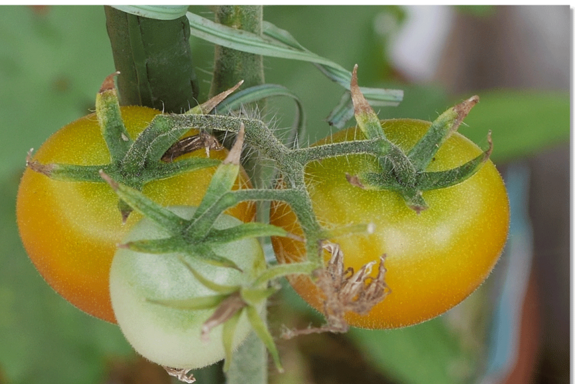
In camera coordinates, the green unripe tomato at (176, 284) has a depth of 22.6 cm.
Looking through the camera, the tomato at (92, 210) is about 26.3 cm away.
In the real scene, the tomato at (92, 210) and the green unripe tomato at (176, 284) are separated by 4.9 cm, point to point.
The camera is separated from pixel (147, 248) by 22.2 cm.
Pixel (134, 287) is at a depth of 22.8 cm.
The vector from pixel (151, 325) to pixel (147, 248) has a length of 1.9 cm.
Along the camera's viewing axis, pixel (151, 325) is 22.7 cm out.
